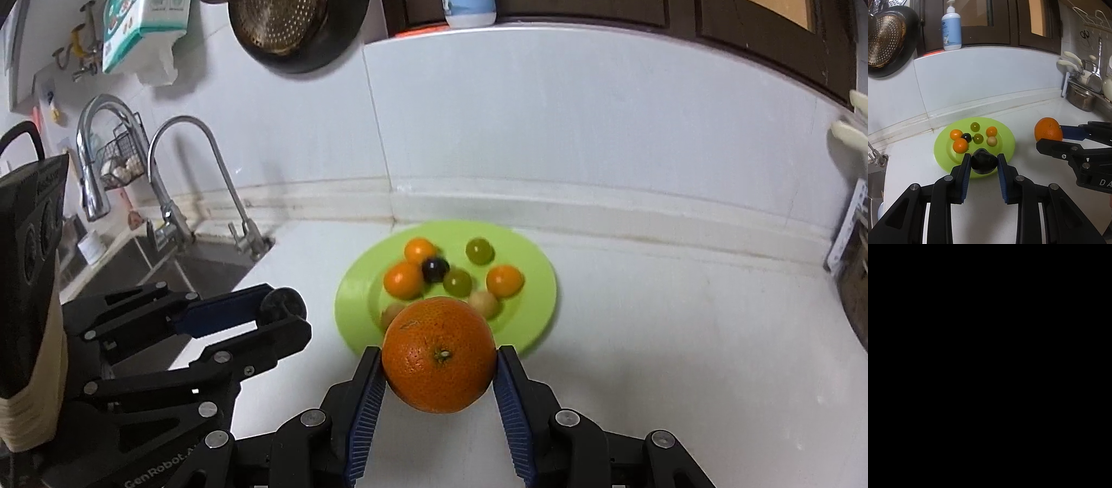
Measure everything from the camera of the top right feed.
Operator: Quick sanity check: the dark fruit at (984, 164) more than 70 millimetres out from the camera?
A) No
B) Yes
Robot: B
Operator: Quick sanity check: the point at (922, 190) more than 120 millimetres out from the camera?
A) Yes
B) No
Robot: B
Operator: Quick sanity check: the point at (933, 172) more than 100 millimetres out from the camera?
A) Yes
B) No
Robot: A
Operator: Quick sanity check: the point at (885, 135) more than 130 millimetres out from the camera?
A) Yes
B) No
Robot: A
